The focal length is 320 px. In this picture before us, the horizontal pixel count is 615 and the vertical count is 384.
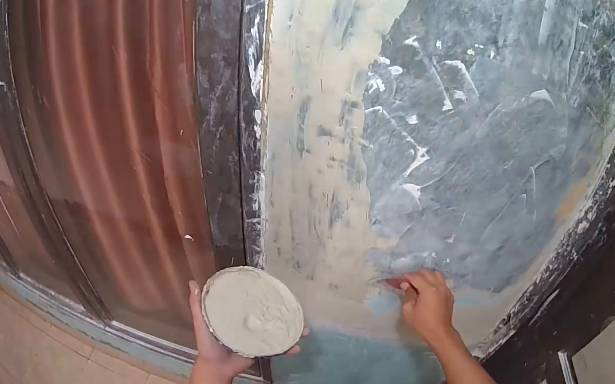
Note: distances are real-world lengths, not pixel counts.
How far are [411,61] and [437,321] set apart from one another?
1.286ft

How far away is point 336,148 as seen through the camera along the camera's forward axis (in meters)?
0.453

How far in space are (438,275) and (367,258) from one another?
0.449 feet

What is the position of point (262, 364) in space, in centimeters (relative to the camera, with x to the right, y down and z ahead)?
(-15.8, 56.9, 92.9)

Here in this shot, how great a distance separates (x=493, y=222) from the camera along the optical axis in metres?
0.476

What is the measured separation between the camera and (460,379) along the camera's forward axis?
1.227ft

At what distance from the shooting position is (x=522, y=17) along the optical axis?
288 millimetres

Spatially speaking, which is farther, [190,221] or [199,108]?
[190,221]

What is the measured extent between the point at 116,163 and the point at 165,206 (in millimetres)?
239

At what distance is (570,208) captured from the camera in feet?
1.402

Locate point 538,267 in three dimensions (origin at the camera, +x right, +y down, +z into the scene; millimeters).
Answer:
(478, 156, 513)

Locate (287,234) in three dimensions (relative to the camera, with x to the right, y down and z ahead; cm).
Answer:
(-3.6, 7.6, 56.3)

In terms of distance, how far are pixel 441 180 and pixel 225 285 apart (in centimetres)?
36.0

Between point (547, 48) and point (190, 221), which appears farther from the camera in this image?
point (190, 221)

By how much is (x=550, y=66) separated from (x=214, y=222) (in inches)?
24.72

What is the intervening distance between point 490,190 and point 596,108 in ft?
0.770

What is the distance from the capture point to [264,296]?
0.457 metres

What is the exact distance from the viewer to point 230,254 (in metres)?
0.636

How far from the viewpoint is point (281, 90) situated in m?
0.417

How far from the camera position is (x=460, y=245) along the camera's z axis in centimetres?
51.6
